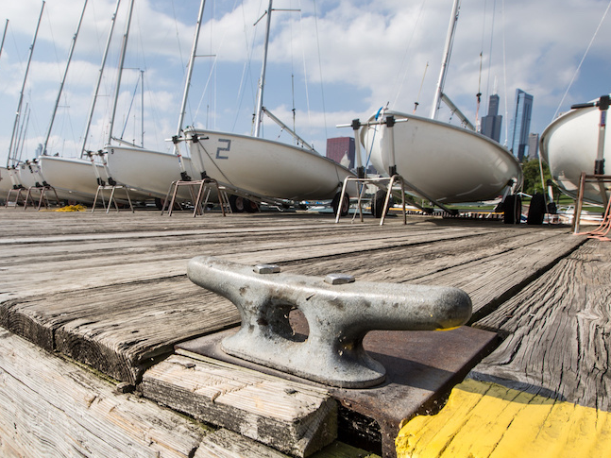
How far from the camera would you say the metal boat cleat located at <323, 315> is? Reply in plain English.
About 51.8 centimeters from the camera.
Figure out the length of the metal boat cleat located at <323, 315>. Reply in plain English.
I make the metal boat cleat located at <323, 315> about 26.7 centimeters.
